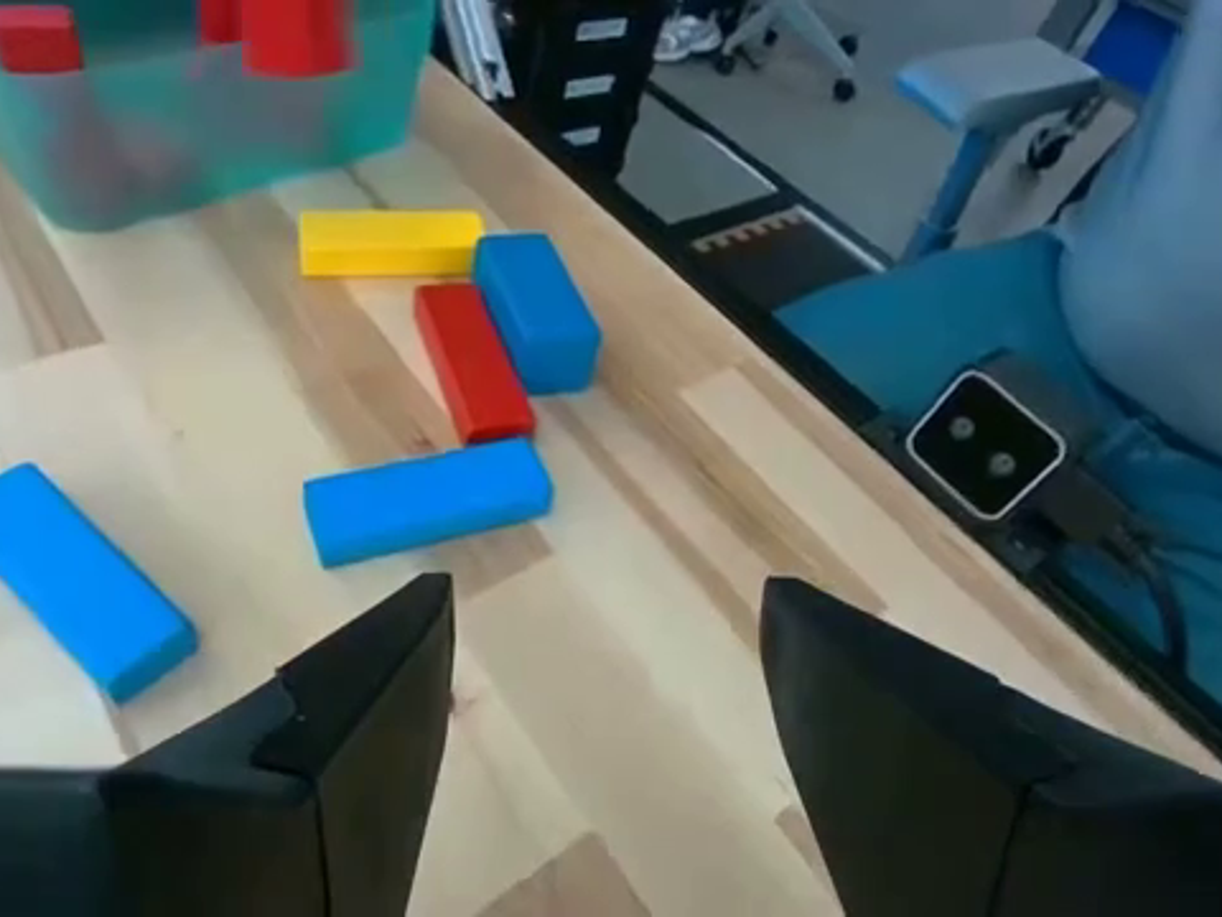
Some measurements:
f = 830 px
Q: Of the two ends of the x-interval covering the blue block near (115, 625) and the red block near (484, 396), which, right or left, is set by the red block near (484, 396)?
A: Right.
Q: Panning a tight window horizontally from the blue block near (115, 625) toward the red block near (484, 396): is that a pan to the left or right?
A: Right.
